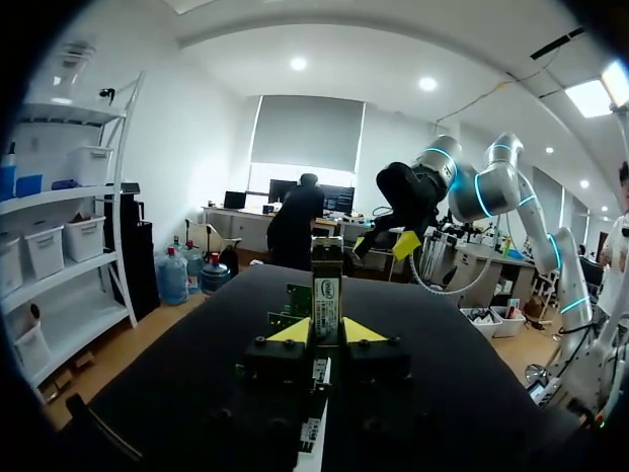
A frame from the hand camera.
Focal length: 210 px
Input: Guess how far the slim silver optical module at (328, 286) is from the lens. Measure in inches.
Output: The slim silver optical module at (328, 286) sits about 4.3 inches away.
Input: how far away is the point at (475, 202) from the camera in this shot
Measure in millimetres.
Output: Looks like 344 millimetres.
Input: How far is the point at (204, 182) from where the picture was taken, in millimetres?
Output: Around 2508 millimetres.
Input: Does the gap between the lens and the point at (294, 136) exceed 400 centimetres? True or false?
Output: false
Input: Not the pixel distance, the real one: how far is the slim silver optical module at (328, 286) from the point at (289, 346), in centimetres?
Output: Roughly 3.9 centimetres.
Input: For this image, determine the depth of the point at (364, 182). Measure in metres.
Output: It's about 2.925 metres away.
